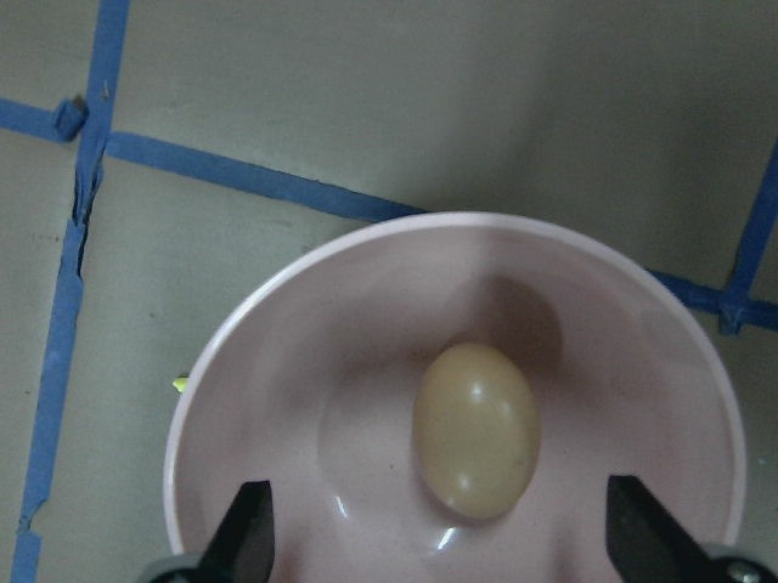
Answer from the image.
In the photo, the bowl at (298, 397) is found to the left of the gripper.
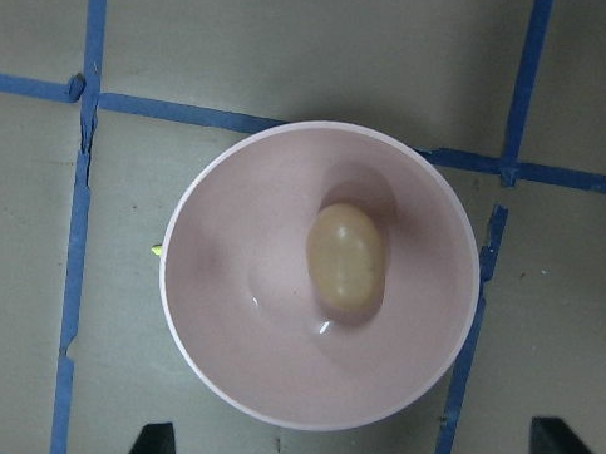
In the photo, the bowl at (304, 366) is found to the left of the gripper.
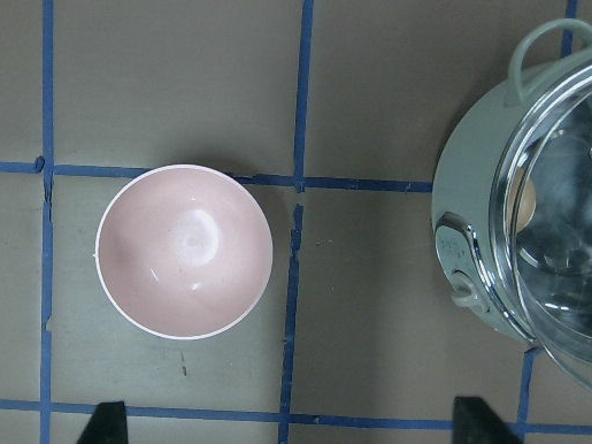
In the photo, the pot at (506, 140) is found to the right of the gripper.
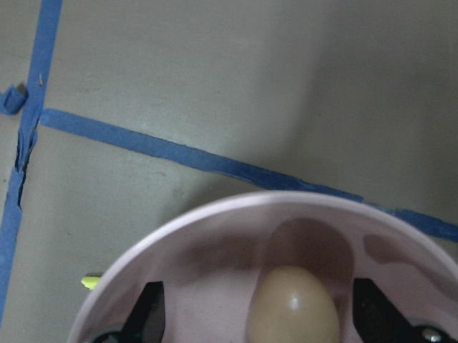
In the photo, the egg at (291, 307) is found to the right of the gripper.
